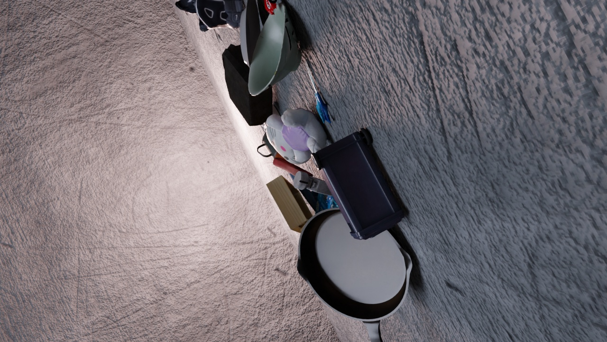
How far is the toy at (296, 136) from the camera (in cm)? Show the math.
Edge pixels: (273, 113), (310, 158)
Physical size across the line of sight ≈ 13.0 cm
Size in pixels = √((310 − 273)² + (158 − 113)²) = 58 px
Focal length ≈ 440 px
Depth = focal length × physical size / size in pixels = 440 × 13.0 / 58 = 98.6 cm
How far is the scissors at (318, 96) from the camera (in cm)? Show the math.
Edge pixels: (306, 59), (327, 123)
Physical size across the line of sight ≈ 12.5 cm
Size in pixels = √((327 − 306)² + (123 − 59)²) = 67 px
Depth = focal length × physical size / size in pixels = 440 × 12.5 / 67 = 82.1 cm
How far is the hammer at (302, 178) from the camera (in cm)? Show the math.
Edge pixels: (273, 163), (330, 195)
Physical size across the line of sight ≈ 15.6 cm
Size in pixels = √((330 − 273)² + (195 − 163)²) = 65 px
Depth = focal length × physical size / size in pixels = 440 × 15.6 / 65 = 105.6 cm
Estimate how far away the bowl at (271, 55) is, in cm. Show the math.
Edge pixels: (283, 3), (253, 95)
Physical size across the line of sight ≈ 17.9 cm
Size in pixels = √((283 − 253)² + (95 − 3)²) = 97 px
Depth = focal length × physical size / size in pixels = 440 × 17.9 / 97 = 81.2 cm
